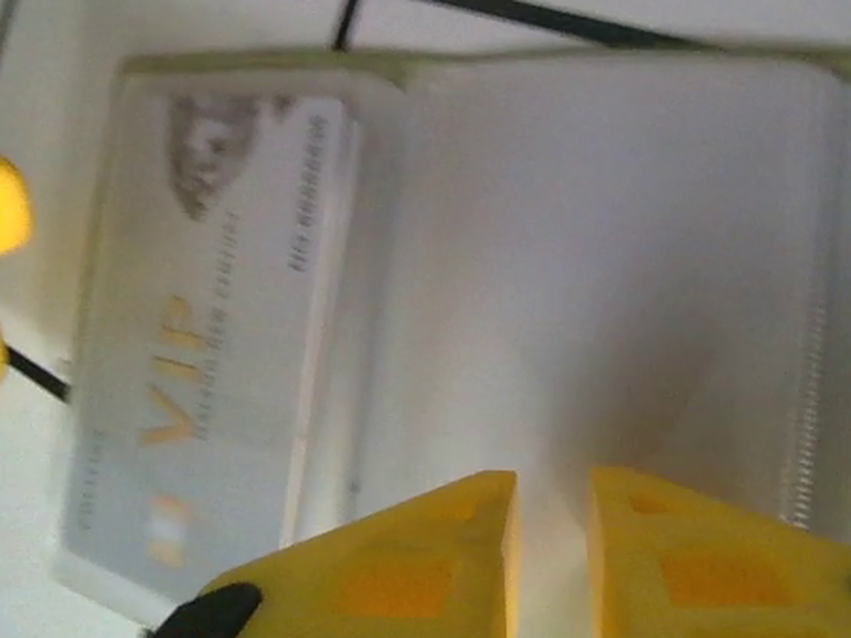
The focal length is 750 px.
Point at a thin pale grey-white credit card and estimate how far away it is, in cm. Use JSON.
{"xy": [226, 192], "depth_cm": 13.0}
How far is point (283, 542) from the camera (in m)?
0.12
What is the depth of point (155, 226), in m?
0.14
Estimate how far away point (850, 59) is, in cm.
10.0
